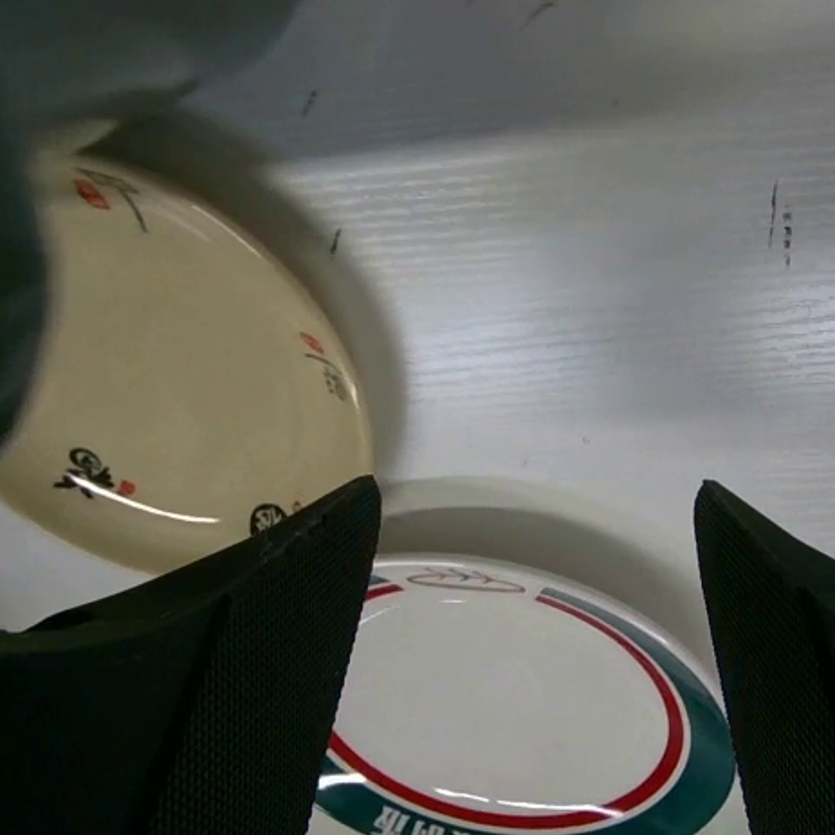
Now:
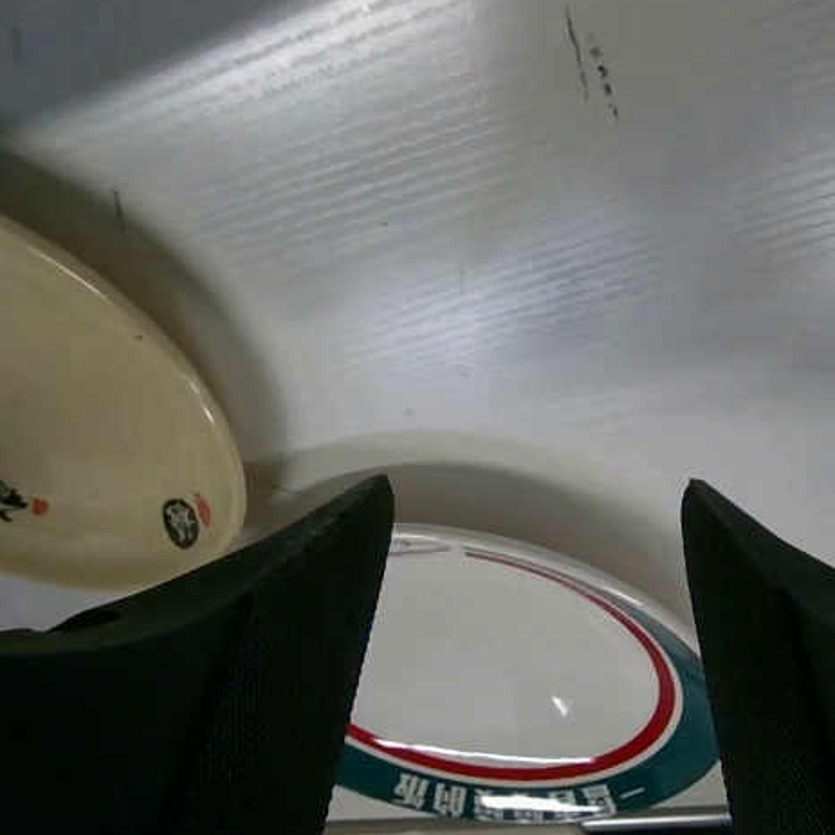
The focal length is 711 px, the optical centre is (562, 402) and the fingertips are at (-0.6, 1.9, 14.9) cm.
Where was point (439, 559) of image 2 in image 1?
[507, 598]
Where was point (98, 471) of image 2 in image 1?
[204, 465]
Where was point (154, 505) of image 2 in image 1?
[246, 507]
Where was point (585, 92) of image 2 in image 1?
[768, 242]
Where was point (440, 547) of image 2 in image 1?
[517, 588]
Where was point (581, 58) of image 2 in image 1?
[774, 218]
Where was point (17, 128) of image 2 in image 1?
[277, 166]
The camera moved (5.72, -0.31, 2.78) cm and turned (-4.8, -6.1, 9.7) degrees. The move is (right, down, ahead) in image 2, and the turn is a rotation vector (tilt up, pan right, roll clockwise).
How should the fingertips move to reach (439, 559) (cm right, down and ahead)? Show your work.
Same point in image 1: (507, 598)
Lens distortion: small
Corrected for the turn = (507, 598) rotated by (4.8, 6.1, -9.7) degrees = (611, 535)
Disparity in x = 611 - 439 = 172 px
Pixels from centre = 611 - 562 = 49 px
Depth = (focal length * move right - pixels from centre * move ahead) / disparity = (711 * 5.72 - 49 * 2.78) / 172 = (4066.92 - 136.22) / 172 = 3930.7 / 172 = 22.9 cm
Right of the camera = (x - centre x) * depth / focal length = (439 - 562) * 22.9 / 711 = -4.0 cm
Down from the camera = (y - centre y) * depth / focal length = (559 - 402) * 22.9 / 711 = 5.1 cm
Offset = (right, down, depth) - fingertips = (-4.0, 5.1, 22.9) - (-0.6, 1.9, 14.9) = (-3.4, 3.2, 8.0) cm
Would the fingertips close on that exact spot? no
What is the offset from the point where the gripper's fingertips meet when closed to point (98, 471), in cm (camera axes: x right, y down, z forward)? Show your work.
Same point in image 1: (204, 465)
Lens distortion: small
Corrected for the turn = (204, 465) rotated by (4.8, 6.1, -9.7) degrees = (306, 454)
Disparity in x = 306 - 98 = 208 px
Pixels from centre = 306 - 562 = -256 px
Depth = (focal length * move right - pixels from centre * move ahead) / disparity = (711 * 5.72 - (-256) * 2.78) / 208 = (4066.92 - (-711.68)) / 208 = 4778.6 / 208 = 23.0 cm
Right of the camera ≈ -15.2 cm
Down from the camera ≈ 2.3 cm
Offset = (right, down, depth) - fingertips = (-15.2, 2.3, 23.0) - (-0.6, 1.9, 14.9) = (-14.6, 0.4, 8.1) cm
Would the fingertips close on that exact spot? no
